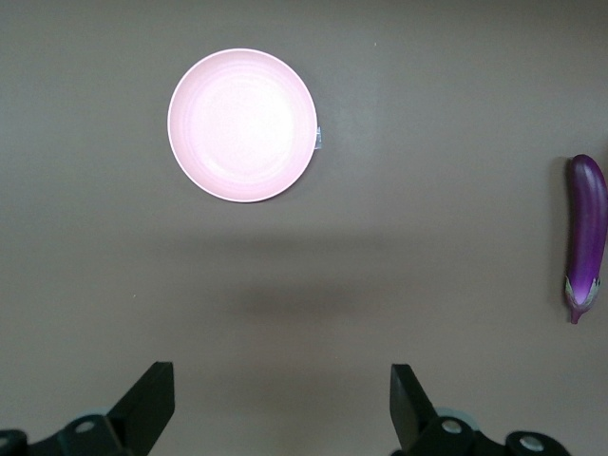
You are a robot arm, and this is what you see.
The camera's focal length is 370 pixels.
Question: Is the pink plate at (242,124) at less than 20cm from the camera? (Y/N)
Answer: N

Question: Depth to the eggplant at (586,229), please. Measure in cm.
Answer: 51.2

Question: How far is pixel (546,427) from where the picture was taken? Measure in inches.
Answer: 23.2

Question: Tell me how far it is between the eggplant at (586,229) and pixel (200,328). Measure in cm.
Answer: 57.4

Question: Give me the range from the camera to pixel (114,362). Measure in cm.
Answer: 56.1

